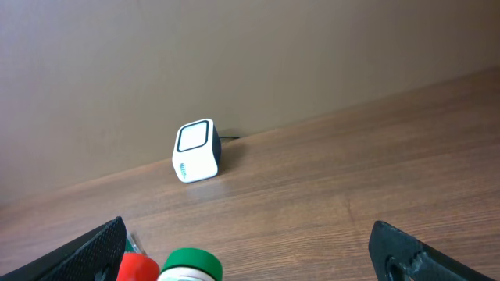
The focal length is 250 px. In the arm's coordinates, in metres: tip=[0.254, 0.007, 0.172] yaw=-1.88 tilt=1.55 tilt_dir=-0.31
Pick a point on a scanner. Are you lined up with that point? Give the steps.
Scanner: at (195, 151)
Going straight down, the gripper lands: below the image
Error right in the image ≈ -0.151 m
Error up in the image ≈ 0.376 m
Image right, in the arm's axes = (cos(yaw), sin(yaw)) = (cos(-1.88), sin(-1.88)) = (-0.304, -0.953)
Image up, in the arm's axes = (-sin(yaw), cos(yaw)) = (0.953, -0.304)
Move = error right × image right + error up × image up = -0.151 × (-0.304, -0.953) + 0.376 × (0.953, -0.304) = (0.404, 0.030) m
New position = tip + move = (0.254, 0.007) + (0.404, 0.030) = (0.658, 0.037) m
Length of the move = √(0.404² + 0.030²) = 0.405 m
Lined up (within 0.02 m)? 0.405 ≥ 0.02, so no
